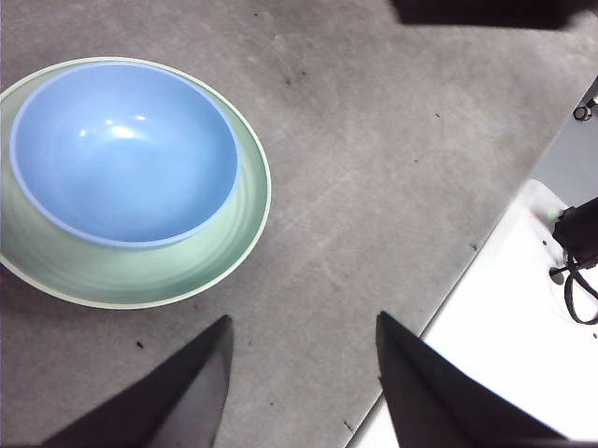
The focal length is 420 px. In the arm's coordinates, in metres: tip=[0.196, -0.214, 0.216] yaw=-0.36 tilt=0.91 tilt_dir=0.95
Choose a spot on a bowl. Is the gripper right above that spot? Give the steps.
Bowl: at (121, 149)
Going straight down, the gripper lands at: (215, 404)
Offset right in the picture ≈ -0.088 m
Offset up in the picture ≈ 0.157 m
Picture right, in the arm's axes = (cos(yaw), sin(yaw)) = (cos(-0.36), sin(-0.36)) = (0.936, -0.352)
Picture up, in the arm's axes = (-sin(yaw), cos(yaw)) = (0.352, 0.936)
Move = offset right * picture right + offset up * picture up = -0.088 * (0.936, -0.352) + 0.157 * (0.352, 0.936) = (-0.027, 0.178) m
Target = tip + move = (0.196, -0.214) + (-0.027, 0.178) = (0.169, -0.036) m
Distance to move = sqrt((-0.027)^2 + 0.178^2) = 0.180 m
Lined up (within 0.02 m)? 0.180 >= 0.02, so no
